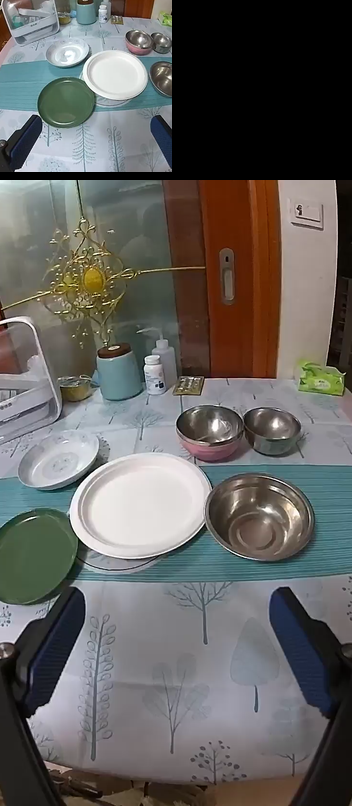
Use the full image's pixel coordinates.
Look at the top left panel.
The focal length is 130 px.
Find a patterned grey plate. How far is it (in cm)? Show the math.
Pixel: (67, 52)
Endpoints: (46, 57), (89, 48)
Span in pixels = sqrt((89 - 46)^2 + (57 - 48)^2) = 44 px
Physical span: about 17.9 cm
Depth = focal length * physical span / span in pixels = 130 * 17.9 / 44 = 52.9 cm
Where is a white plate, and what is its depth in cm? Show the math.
Pixel: (115, 74)
Endpoints: (84, 64), (146, 85)
Span in pixels = sqrt((146 - 84)^2 + (85 - 64)^2) = 65 px
Physical span: about 22.5 cm
Depth = focal length * physical span / span in pixels = 130 * 22.5 / 65 = 45.0 cm
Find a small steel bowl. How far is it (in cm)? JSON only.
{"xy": [161, 42], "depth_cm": 52.6}
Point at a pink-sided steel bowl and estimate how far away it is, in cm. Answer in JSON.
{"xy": [139, 42], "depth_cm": 51.8}
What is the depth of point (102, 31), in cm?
63.1
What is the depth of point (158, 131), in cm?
9.2
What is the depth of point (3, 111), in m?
0.363
